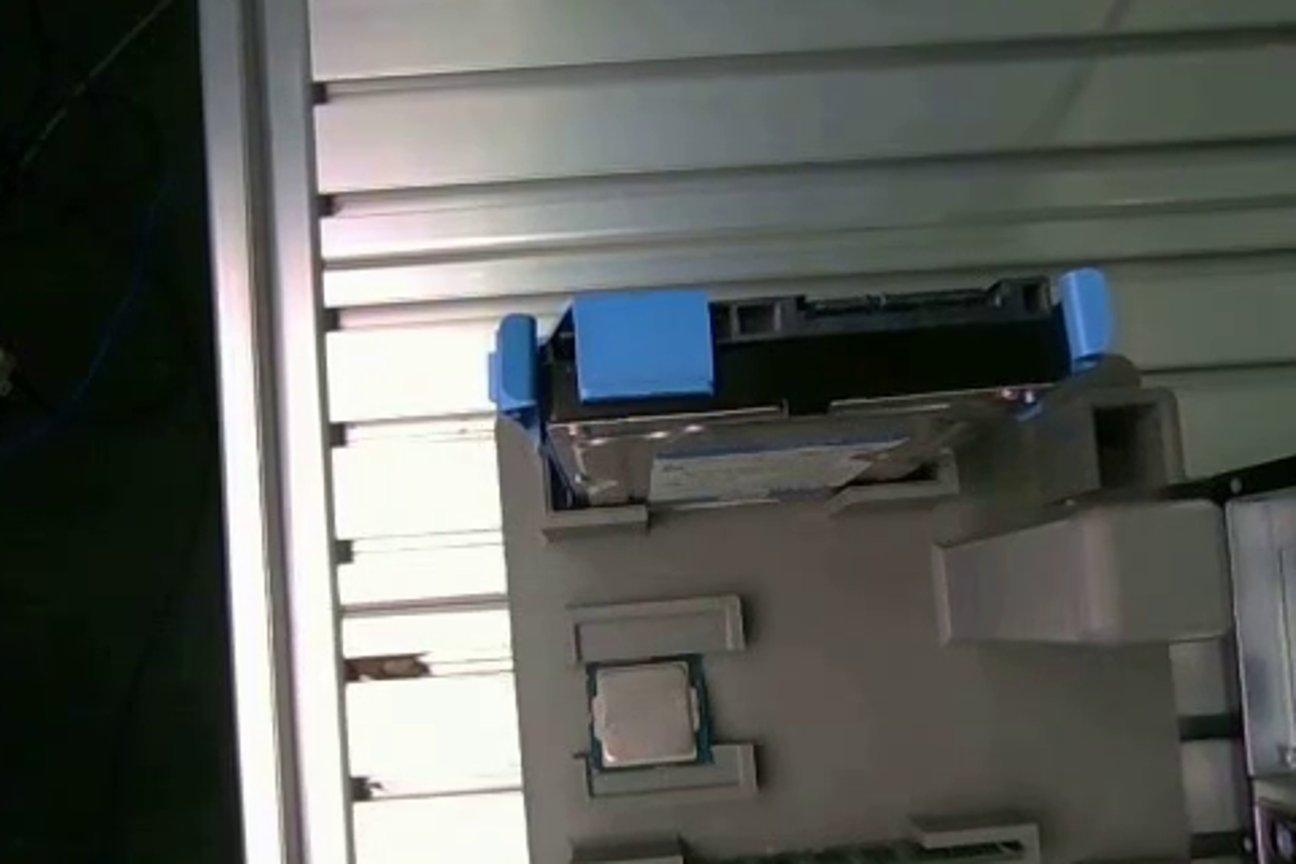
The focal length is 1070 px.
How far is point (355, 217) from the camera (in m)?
0.366
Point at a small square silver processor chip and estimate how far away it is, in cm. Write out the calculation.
Position in the image: (641, 706)
Edges: (591, 718), (694, 711)
Apparent size = sqrt((694 - 591)**2 + (718 - 711)**2) = 103 px
Real size ~ 3.3 cm
Depth = focal length * real size / apparent size = 1070 * 3.3 / 103 = 34.3 cm
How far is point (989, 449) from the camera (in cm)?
35.5
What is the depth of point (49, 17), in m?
1.204
